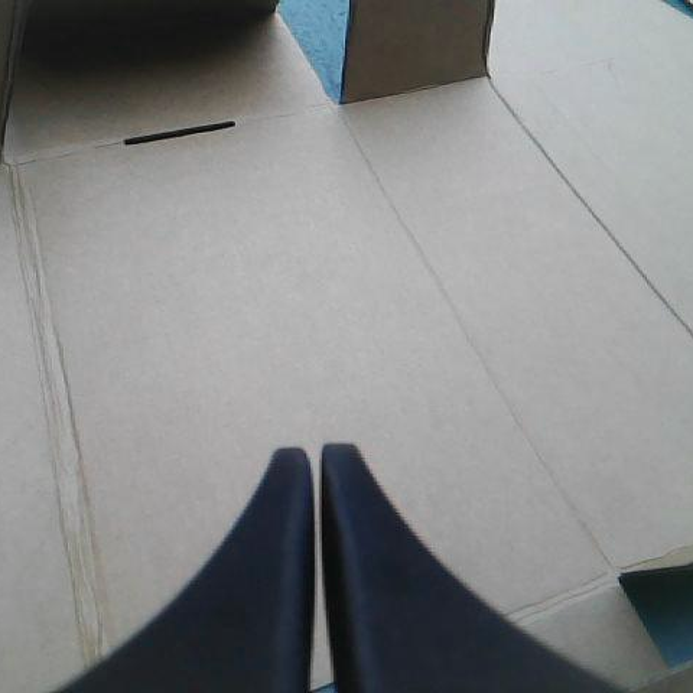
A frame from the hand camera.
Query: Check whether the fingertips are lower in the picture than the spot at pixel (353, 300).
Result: Yes.
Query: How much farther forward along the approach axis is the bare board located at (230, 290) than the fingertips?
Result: 20.9cm.
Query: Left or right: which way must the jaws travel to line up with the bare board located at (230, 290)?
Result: Left.
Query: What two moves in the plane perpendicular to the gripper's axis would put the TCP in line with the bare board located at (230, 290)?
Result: Left 3.6cm; down 3.5cm.
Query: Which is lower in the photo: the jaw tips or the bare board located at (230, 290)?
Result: The jaw tips.
